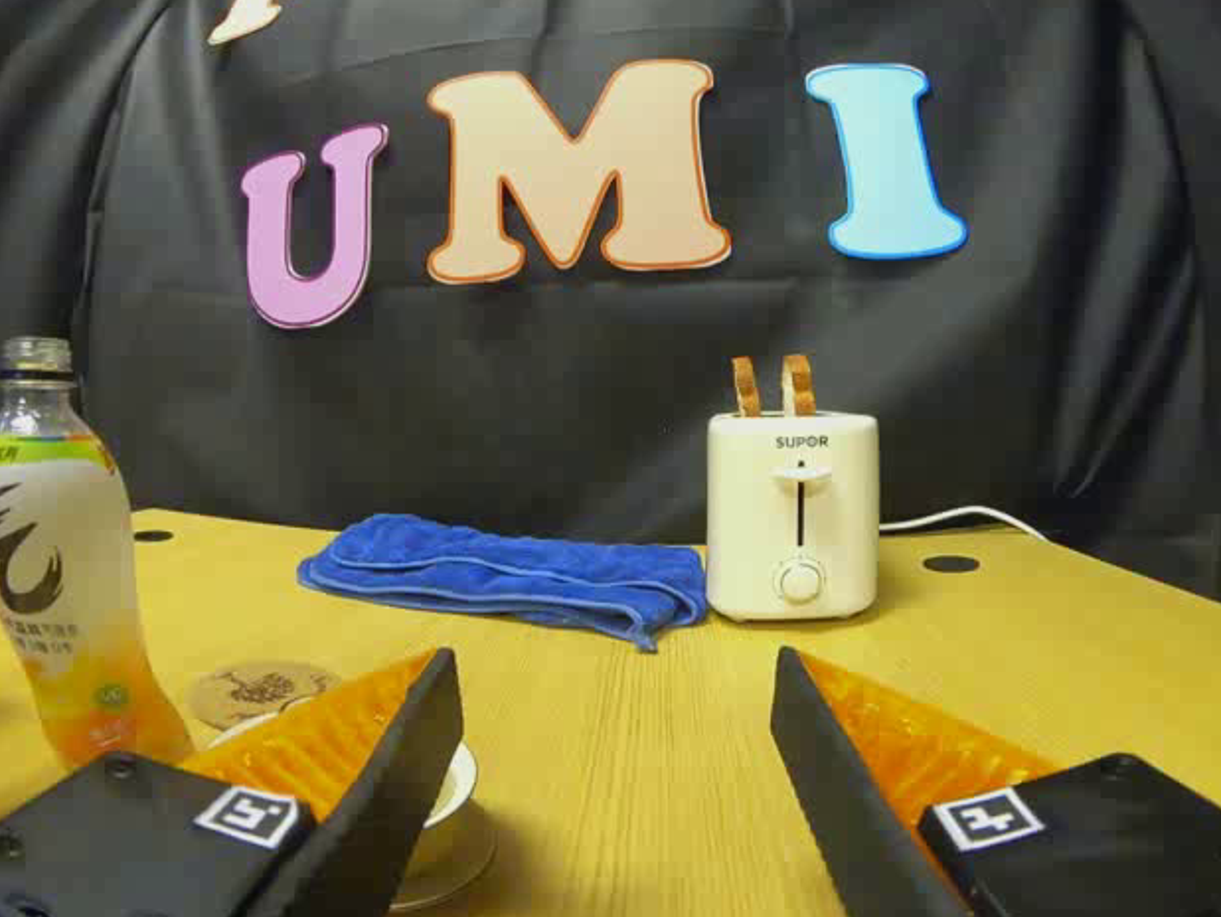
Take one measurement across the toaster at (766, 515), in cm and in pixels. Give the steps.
Real span ≈ 12.0 cm
Edge pixels: (706, 515), (878, 515)
Span in the image = 878 − 706 = 172 px
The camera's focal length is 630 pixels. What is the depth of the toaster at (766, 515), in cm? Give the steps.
Distance from the camera = focal length × real span ÷ span in the image = 630 × 12.0 ÷ 172 = 44.0 cm
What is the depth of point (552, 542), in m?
0.536
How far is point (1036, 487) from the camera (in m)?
0.611
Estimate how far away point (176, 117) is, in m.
0.864
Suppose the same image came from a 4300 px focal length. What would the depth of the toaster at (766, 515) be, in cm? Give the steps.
Distance from the camera = focal length × real span ÷ span in the image = 4300 × 12.0 ÷ 172 = 300.0 cm
